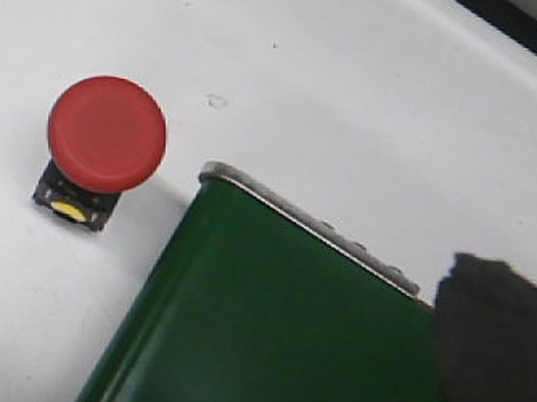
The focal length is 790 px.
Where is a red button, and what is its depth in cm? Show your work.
Position in the image: (106, 124)
Opposite edges: (49, 135), (164, 135)
Size in the image = 164 - 49 = 115 px
Actual size: about 3.6 cm
Distance = focal length * actual size / size in the image = 790 * 3.6 / 115 = 24.7 cm
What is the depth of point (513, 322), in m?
0.094
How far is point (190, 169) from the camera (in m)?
0.330
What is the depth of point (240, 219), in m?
0.255
